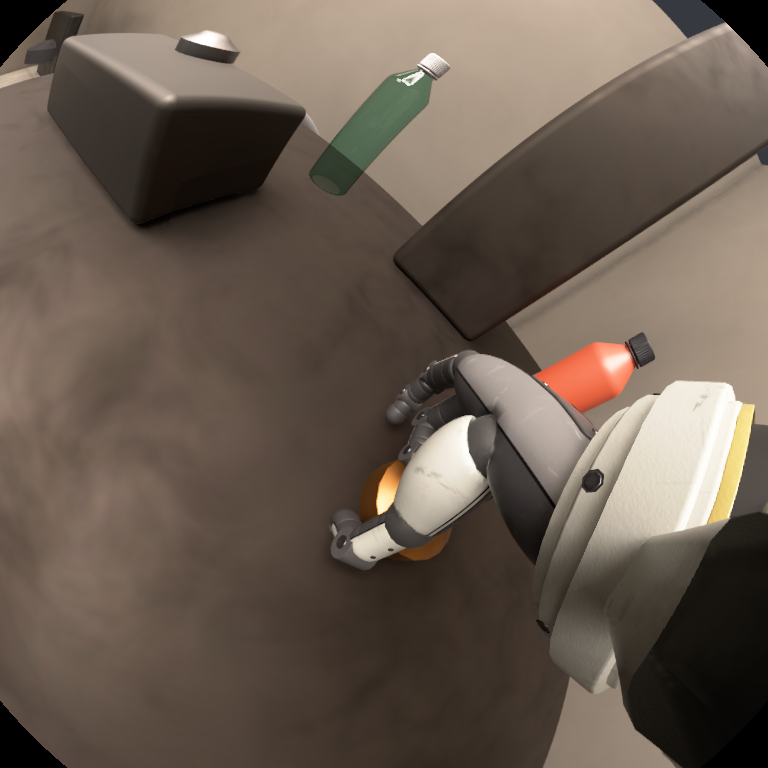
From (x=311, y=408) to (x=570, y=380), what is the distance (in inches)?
7.96

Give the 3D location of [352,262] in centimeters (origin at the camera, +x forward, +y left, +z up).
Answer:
(23.0, 2.6, 9.9)

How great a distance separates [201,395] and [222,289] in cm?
6.3

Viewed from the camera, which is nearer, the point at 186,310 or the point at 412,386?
the point at 186,310

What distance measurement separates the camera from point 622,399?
1.564 ft

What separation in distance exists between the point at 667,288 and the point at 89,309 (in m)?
1.00

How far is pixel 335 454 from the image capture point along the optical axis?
0.475 feet

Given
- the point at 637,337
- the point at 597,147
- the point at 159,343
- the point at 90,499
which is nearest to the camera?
the point at 90,499

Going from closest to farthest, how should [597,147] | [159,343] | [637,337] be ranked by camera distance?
1. [159,343]
2. [597,147]
3. [637,337]

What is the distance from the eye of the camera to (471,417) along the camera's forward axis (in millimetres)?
82

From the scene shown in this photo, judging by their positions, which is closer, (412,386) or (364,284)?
(412,386)

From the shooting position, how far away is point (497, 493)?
2.47 inches

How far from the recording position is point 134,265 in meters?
0.11

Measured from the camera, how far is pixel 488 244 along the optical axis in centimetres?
22.5

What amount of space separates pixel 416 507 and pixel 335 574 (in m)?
0.07

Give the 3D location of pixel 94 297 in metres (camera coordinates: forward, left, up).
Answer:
(0.088, 0.133, 0.040)

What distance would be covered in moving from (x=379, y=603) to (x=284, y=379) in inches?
4.79

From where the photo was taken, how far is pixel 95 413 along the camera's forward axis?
0.08 m

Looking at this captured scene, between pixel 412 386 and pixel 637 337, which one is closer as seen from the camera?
pixel 412 386

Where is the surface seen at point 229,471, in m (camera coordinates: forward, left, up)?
(0.107, 0.063, -0.035)

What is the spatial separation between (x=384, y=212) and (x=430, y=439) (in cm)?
33.3

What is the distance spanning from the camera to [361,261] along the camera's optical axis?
0.785 ft

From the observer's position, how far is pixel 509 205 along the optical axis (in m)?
0.20
